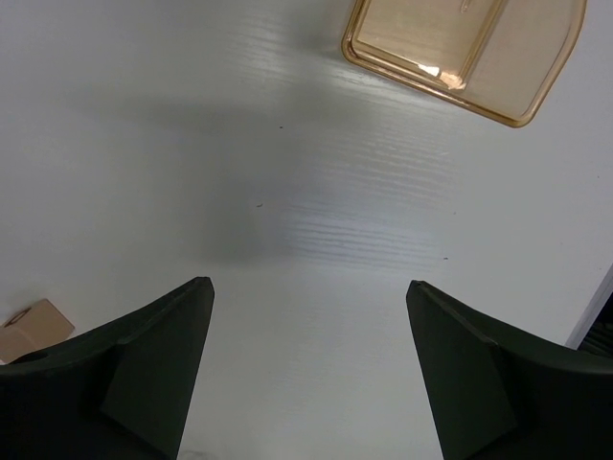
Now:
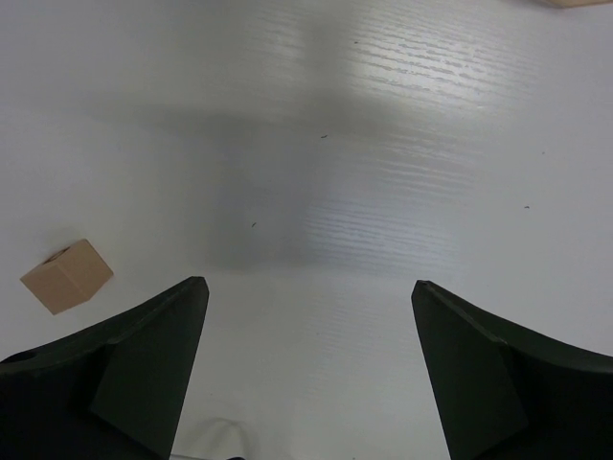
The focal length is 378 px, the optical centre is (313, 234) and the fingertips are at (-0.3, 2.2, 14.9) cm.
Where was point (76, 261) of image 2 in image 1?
[36, 322]
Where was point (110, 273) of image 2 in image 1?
[71, 328]
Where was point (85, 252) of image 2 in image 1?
[46, 312]
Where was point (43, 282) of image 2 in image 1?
[4, 345]
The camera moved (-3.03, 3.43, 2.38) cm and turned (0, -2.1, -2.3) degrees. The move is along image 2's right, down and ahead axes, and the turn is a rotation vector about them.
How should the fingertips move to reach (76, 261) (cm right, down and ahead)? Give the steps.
Match in image 1: (36, 322)
Lens distortion: small
With the camera's turn undone = (36, 322) rotated by (0, 2.1, 2.3) degrees = (54, 309)
Shift in y = 309 - 261 = 48 px
Pixels from centre = 309 - 234 = 75 px
Depth = (focal length * move down - pixels from centre * move ahead) / shift = (378 * 3.43 - 75 * 2.38) / 48 = (1296.54 - 178.5) / 48 = 1118.04 / 48 = 23.3 cm
Right of the camera ≈ -14.8 cm
Down from the camera ≈ 1.6 cm
Offset = (right, down, depth) - fingertips = (-14.8, 1.6, 23.3) - (-0.3, 2.2, 14.9) = (-14.5, -0.6, 8.4) cm
If I closed now, would that point be between the fingertips? no
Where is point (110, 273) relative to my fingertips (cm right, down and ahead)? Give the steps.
Match in image 1: (71, 328)
Lens distortion: small
With the camera's turn undone = (71, 328) rotated by (0, 2.1, 2.3) degrees = (87, 317)
Shift in y = 317 - 273 = 44 px
Pixels from centre = 317 - 234 = 83 px
Depth = (focal length * move down - pixels from centre * move ahead) / shift = (378 * 3.43 - 83 * 2.38) / 44 = (1296.54 - 197.54) / 44 = 1099 / 44 = 25.0 cm
Right of the camera ≈ -13.6 cm
Down from the camera ≈ 2.6 cm
Offset = (right, down, depth) - fingertips = (-13.6, 2.6, 25.0) - (-0.3, 2.2, 14.9) = (-13.3, 0.4, 10.1) cm
If I closed now, would that point be between the fingertips? no
